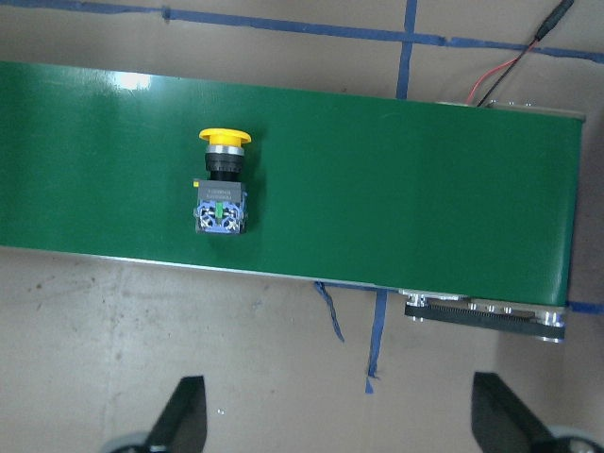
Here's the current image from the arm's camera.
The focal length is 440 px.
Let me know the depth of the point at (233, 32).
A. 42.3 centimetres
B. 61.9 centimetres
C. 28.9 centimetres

A

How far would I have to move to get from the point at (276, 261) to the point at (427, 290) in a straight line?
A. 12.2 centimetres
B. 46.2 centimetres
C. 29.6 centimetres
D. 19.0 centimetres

A

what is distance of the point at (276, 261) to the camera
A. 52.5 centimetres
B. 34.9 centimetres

B

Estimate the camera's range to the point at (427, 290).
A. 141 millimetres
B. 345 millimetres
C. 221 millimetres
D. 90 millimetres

B

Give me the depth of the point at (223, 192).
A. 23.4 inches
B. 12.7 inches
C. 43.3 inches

B

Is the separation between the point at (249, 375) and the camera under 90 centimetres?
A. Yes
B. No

A

